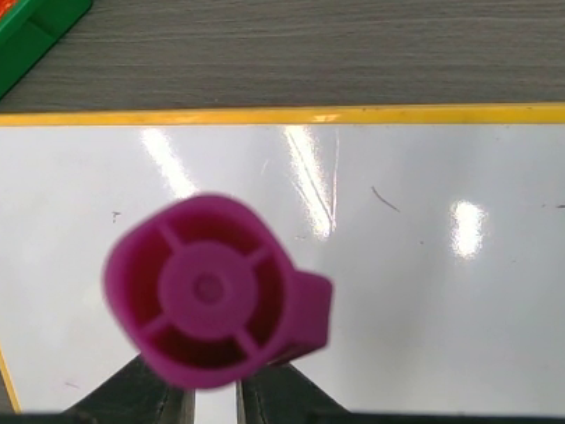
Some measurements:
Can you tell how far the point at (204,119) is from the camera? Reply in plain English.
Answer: 219 millimeters, roughly.
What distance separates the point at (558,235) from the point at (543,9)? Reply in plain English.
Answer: About 235 millimeters, straight-line.
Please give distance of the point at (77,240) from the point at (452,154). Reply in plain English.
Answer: About 189 millimeters, straight-line.
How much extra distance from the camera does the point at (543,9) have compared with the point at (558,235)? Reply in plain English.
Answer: Depth difference is 181 millimeters.
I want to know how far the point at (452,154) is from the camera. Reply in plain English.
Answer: 188 millimeters from the camera.
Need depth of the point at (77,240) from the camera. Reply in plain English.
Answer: Depth: 278 millimeters.
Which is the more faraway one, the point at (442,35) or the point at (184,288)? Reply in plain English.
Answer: Farther: the point at (442,35)
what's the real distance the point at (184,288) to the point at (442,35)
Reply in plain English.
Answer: That's roughly 365 millimeters.
